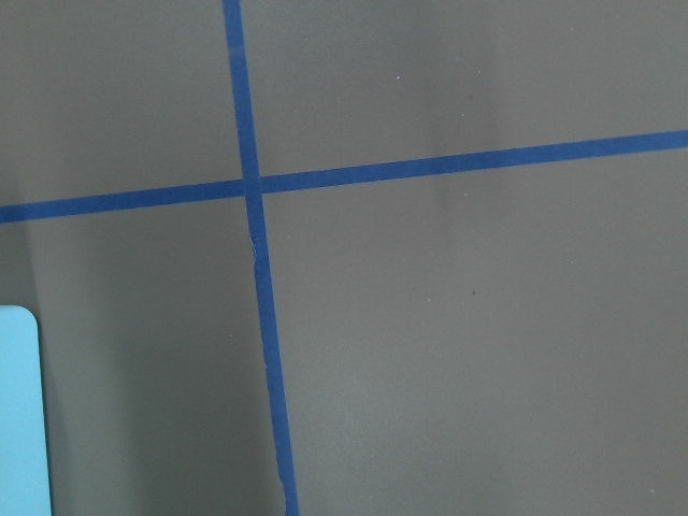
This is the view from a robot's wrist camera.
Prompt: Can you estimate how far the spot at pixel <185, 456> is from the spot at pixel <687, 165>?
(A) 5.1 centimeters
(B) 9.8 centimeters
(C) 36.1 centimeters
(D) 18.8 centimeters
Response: C

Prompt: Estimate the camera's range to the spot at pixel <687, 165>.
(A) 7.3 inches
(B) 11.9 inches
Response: B

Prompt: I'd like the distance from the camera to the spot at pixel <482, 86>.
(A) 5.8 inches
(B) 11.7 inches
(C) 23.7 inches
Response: B

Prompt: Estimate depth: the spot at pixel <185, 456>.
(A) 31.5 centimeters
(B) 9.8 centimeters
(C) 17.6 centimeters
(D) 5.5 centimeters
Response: A

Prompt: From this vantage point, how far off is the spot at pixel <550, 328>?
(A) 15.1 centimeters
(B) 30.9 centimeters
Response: B

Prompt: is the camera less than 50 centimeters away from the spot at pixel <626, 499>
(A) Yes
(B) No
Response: A

